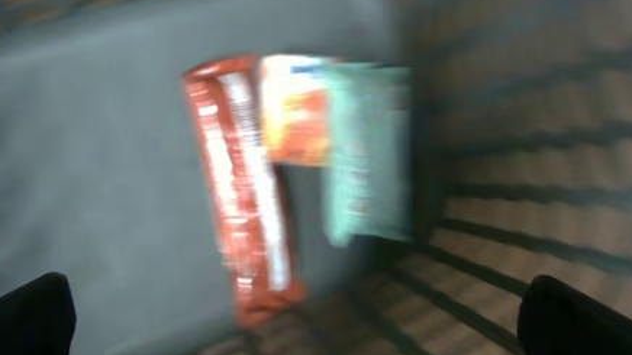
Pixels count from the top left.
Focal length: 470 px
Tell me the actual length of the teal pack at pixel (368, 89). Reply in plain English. I make the teal pack at pixel (368, 89) about 116 mm.
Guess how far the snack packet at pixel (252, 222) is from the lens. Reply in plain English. I'd say 318 mm.
